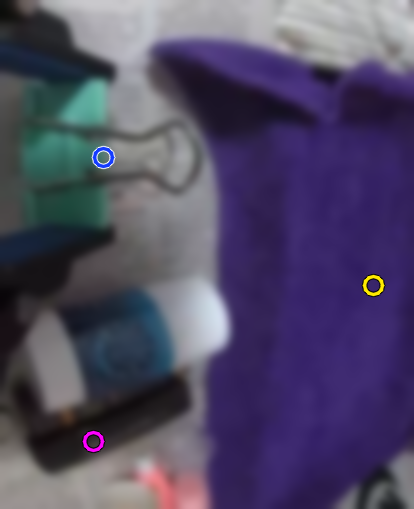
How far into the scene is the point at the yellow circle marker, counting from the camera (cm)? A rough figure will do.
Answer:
About 29 cm.
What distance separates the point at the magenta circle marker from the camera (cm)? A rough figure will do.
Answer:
About 16 cm.
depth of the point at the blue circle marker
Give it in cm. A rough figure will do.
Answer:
About 10 cm.
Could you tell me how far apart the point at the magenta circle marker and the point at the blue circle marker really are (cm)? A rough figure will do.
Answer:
About 12 cm.
